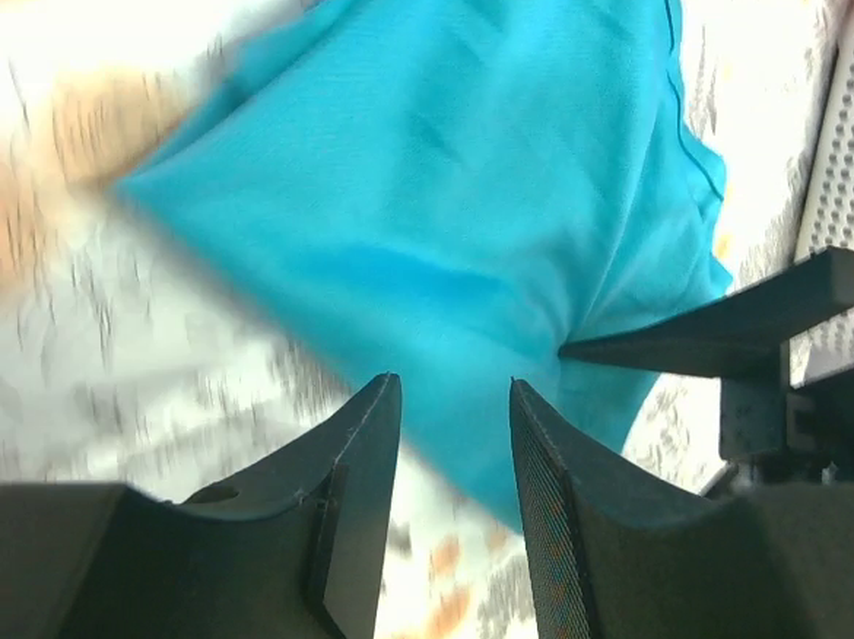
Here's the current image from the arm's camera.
How much reach is still needed along the approach axis to get level with the teal cloth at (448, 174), in inches? Round it.
approx. 3 inches
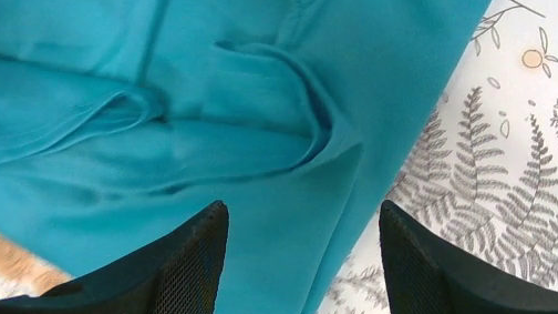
How much reach is still needed along the approach axis to get level with the teal cloth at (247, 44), in inches? Round it.
approx. 4 inches
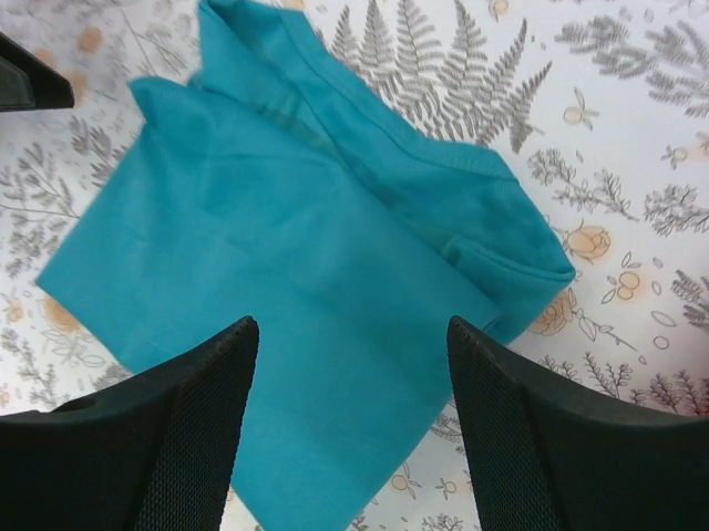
How much reach is still needed along the approach axis to get level with the teal cloth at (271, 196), in inches? Round it.
approx. 4 inches
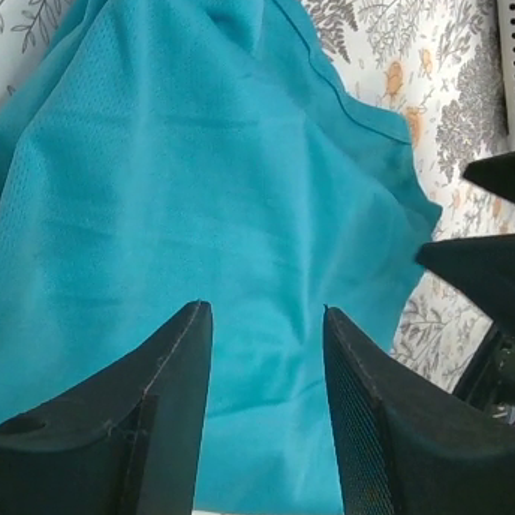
How much reach is still needed along the approach axis to get level with the teal cloth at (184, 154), in inches? Round it.
approx. 3 inches
